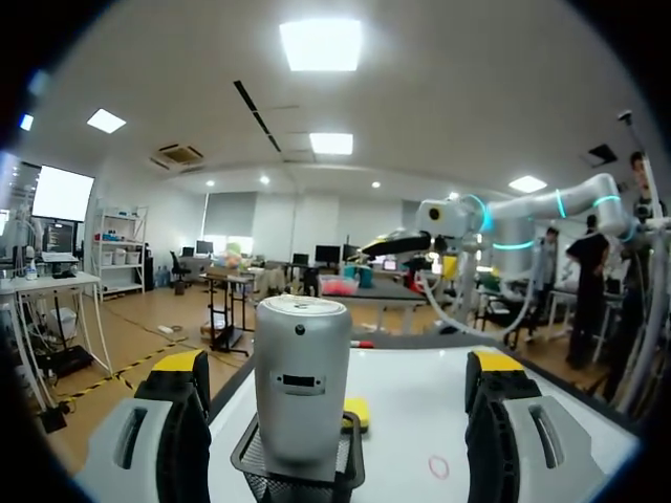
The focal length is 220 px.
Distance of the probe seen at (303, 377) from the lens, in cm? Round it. Maybe 9 cm.
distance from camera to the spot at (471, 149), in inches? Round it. 98 in, roughly.
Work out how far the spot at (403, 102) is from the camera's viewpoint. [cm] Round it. That's 186 cm.
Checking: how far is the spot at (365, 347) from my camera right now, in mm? Somewhere near 532 mm.
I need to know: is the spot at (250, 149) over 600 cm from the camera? No
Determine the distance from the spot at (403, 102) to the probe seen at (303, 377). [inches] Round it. 101 in
